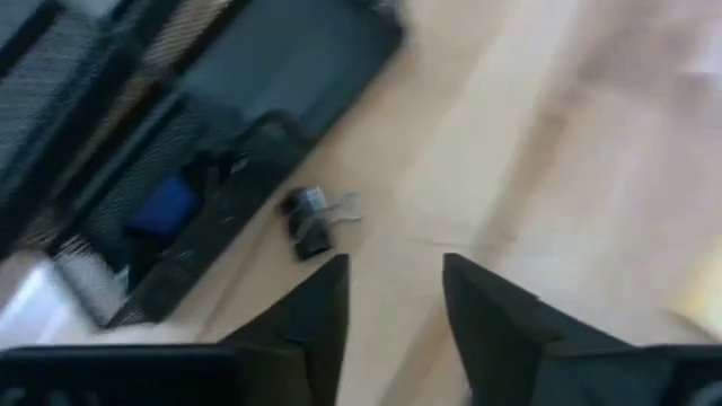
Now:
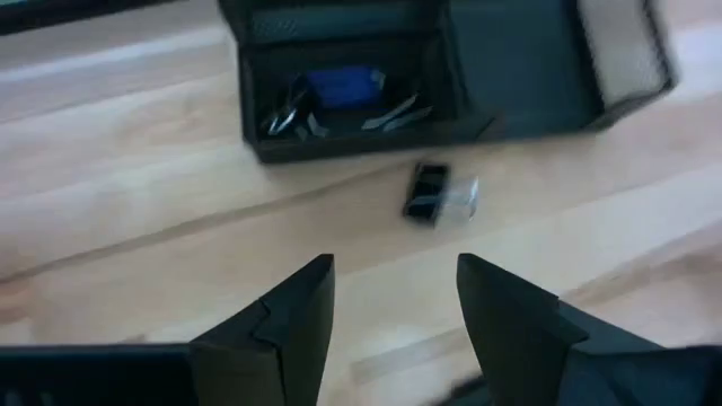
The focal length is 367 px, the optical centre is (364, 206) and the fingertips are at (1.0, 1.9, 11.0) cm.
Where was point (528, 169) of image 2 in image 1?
[375, 126]
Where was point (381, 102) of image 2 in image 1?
[198, 191]
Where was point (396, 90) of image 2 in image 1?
[194, 173]
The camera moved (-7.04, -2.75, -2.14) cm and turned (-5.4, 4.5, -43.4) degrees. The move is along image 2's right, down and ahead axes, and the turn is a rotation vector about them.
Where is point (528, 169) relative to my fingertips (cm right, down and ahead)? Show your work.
Match in image 1: (375, 126)
Lens distortion: small
Without the rotation = (375, 126) rotated by (5.4, -4.5, 43.4) degrees = (414, 112)
Shift in x = 414 - 528 = -114 px
Pixels from centre = 414 - 364 = 50 px
Depth = (focal length * move right - pixels from centre * move ahead) / shift = (367 * (-7.04) - 50 * (-2.14)) / (-114) = (-2583.68 - (-107)) / (-114) = -2476.68 / (-114) = 21.7 cm
Right of the camera = (x - centre x) * depth / focal length = (528 - 364) * 21.7 / 367 = 9.7 cm
Down from the camera = (y - centre y) * depth / focal length = (169 - 206) * 21.7 / 367 = -2.2 cm
Offset = (right, down, depth) - fingertips = (9.7, -2.2, 21.7) - (1.0, 1.9, 11.0) = (8.7, -4.1, 10.7) cm
Is that point where the fingertips would close? no
